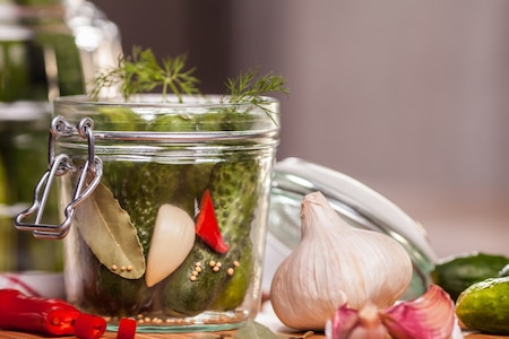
Prompt: What gripper opening do I need for the glass jar lid?
Response: approximately 7.8 centimetres

Prompt: The metal wire clasp at (61, 170), length end to end?
Response: approximately 5.1 centimetres

